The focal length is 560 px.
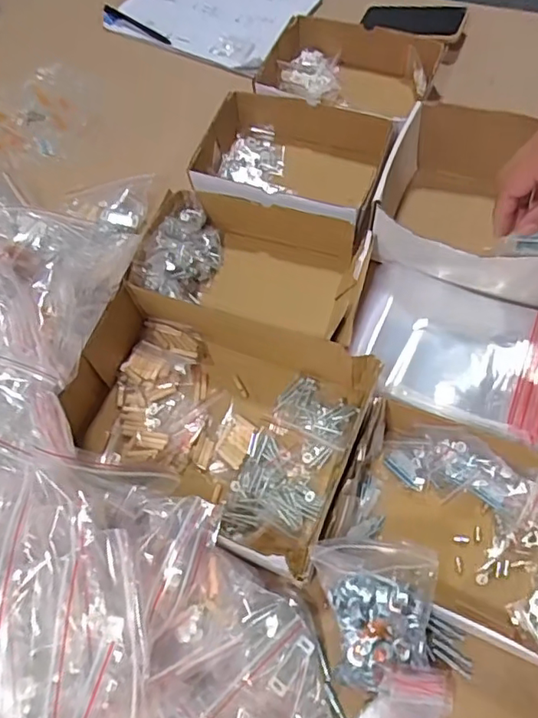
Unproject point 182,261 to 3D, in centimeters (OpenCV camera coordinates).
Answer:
(-9.5, -10.7, 61.8)

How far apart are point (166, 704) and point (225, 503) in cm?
16.3

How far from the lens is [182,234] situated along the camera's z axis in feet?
2.11

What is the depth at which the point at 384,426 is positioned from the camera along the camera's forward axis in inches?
21.73

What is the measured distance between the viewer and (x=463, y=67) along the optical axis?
30.22 inches

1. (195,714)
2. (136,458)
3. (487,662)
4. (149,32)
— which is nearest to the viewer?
(195,714)

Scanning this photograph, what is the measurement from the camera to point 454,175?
0.69m

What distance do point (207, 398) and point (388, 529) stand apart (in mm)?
217

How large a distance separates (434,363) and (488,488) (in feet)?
0.43

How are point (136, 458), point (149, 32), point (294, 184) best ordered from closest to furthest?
point (136, 458)
point (294, 184)
point (149, 32)

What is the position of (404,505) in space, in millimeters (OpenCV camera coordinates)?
(126, 136, 529)

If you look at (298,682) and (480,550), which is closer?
(298,682)

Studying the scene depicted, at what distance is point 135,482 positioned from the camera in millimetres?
476

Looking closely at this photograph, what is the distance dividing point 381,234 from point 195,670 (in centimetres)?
43.5

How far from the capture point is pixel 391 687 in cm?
42.4

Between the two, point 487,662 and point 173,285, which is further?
point 173,285

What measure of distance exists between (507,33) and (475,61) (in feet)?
0.19

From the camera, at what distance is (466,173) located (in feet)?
2.25

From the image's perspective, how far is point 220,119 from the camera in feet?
2.29

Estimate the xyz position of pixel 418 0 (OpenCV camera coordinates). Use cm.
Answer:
(21.4, -51.2, 77.9)

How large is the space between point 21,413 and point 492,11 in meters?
0.80

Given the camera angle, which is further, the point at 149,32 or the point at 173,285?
the point at 149,32

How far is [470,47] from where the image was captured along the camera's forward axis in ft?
2.51
